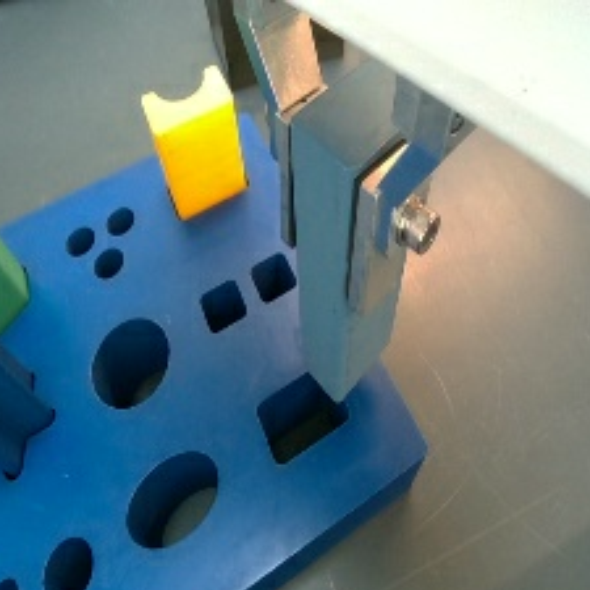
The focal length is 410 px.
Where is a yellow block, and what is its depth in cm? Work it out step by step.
Position in the image: (195, 150)
Edges: (157, 156), (237, 130)
Size in pixels = √((237 - 157)² + (156 - 130)²) = 84 px
Real size ≈ 4.9 cm
Depth = focal length × real size / size in pixels = 410 × 4.9 / 84 = 23.9 cm
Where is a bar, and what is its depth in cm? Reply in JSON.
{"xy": [331, 289], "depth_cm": 15.2}
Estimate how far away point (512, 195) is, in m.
0.34
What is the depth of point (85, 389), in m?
0.22
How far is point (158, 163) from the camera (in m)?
0.29
